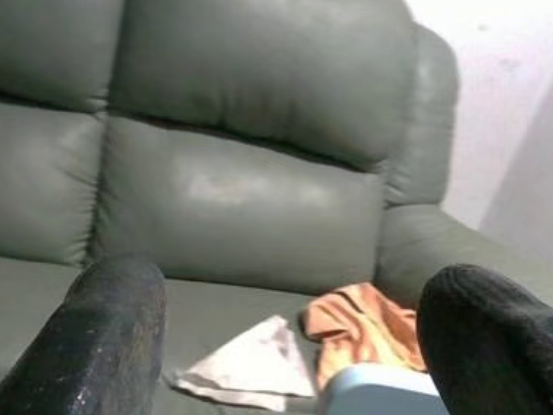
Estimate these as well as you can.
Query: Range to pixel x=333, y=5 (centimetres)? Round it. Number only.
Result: 103
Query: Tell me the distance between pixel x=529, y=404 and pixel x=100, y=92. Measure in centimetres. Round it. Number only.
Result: 95
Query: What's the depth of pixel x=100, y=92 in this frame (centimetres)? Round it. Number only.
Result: 94
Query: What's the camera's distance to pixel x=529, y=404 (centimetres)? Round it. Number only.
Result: 7
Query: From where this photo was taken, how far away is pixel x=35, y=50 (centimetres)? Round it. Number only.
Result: 88
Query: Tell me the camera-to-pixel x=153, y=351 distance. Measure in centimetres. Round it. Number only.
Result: 9
